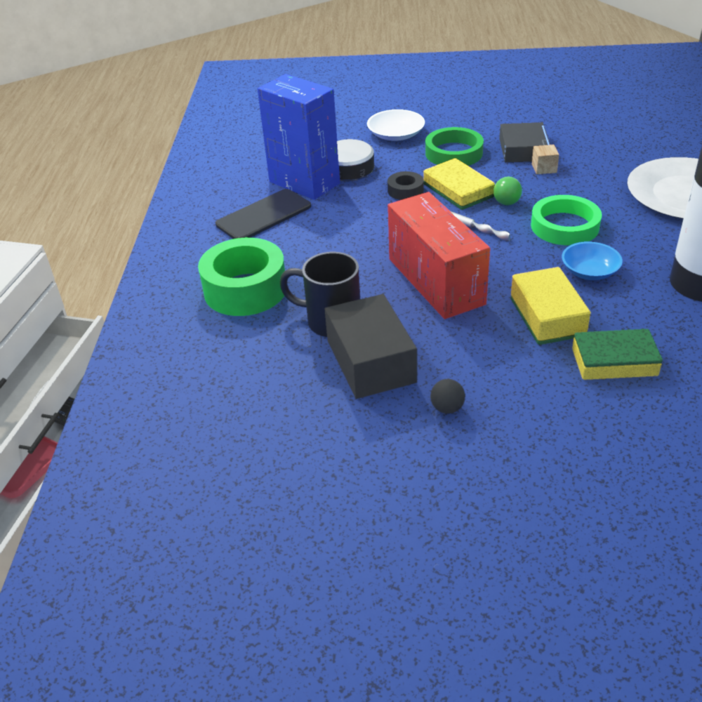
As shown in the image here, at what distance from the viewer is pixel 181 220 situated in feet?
4.33

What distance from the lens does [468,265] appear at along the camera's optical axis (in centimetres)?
106.4

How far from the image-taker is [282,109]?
1278 millimetres

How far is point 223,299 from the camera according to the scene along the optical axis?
1.12 m

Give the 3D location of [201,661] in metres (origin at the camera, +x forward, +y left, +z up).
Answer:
(0.760, 0.134, -0.278)

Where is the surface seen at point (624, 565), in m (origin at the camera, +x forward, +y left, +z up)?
(0.813, -0.262, -0.205)

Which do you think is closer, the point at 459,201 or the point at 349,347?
the point at 349,347

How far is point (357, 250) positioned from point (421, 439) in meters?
0.38

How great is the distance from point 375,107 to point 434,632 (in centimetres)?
108.3

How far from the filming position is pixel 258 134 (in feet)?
5.00

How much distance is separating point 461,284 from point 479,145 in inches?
16.46

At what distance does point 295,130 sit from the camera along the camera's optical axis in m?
1.28

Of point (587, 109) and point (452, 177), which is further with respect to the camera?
point (587, 109)

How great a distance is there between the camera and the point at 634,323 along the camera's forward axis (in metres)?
1.08

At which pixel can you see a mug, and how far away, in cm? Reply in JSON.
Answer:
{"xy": [323, 293], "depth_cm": 104.3}

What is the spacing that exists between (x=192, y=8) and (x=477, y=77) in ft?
9.17

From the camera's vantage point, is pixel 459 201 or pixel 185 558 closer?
pixel 185 558

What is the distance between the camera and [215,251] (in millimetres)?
1165
